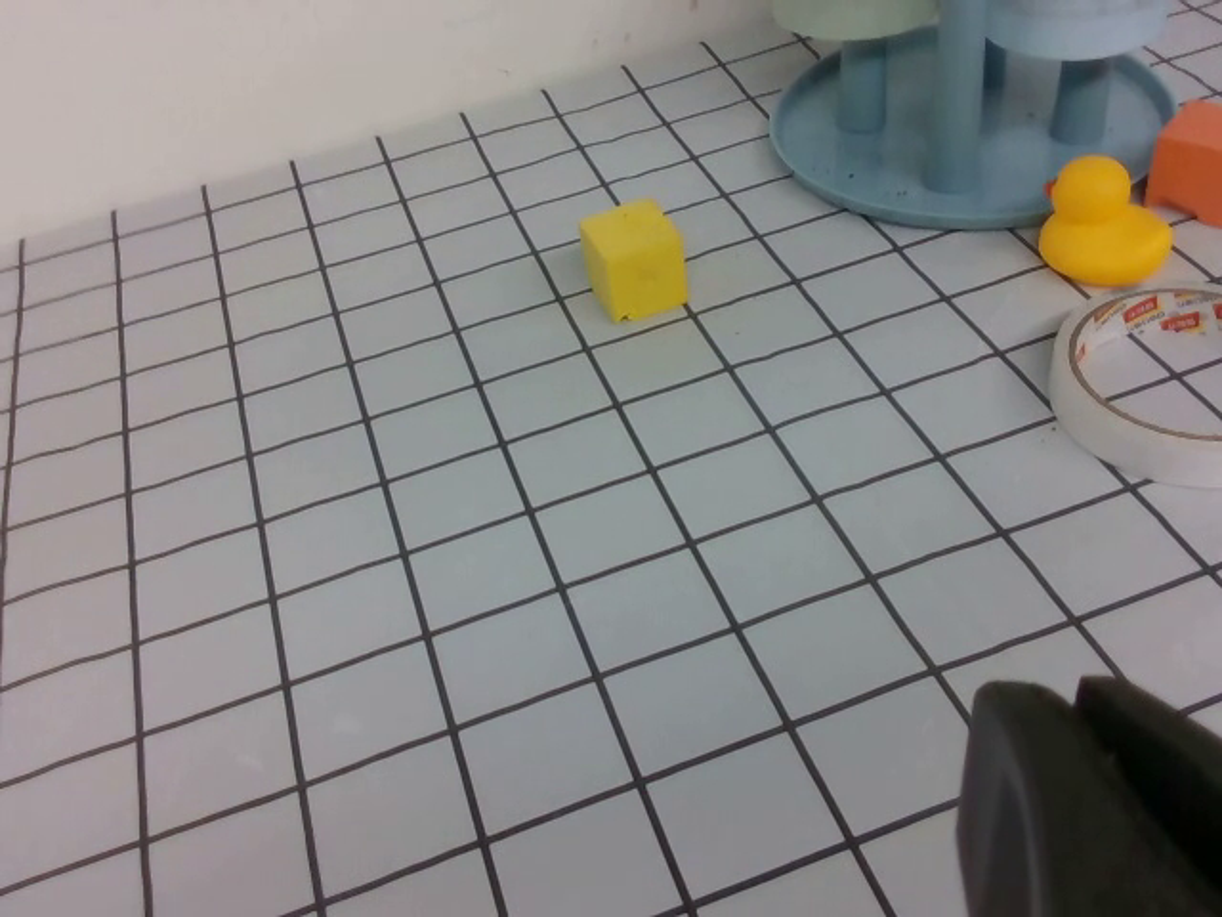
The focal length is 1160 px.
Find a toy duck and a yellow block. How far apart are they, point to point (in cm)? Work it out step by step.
Toy duck: pixel (1100, 239), depth ≈ 46.4 cm
Yellow block: pixel (631, 243), depth ≈ 47.6 cm
Gap across the image ≈ 18.6 cm
Depth gap = 47.6 - 46.4 = 1.2 cm
Straight-line distance = √(gap across the image² + depth gap²) = √(18.6² + 1.2²) = 18.6 cm
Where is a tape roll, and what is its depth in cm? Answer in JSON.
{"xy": [1148, 449], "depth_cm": 39.1}
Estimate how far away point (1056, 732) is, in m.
0.099
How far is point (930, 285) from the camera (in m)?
0.489
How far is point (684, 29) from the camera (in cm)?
67.0
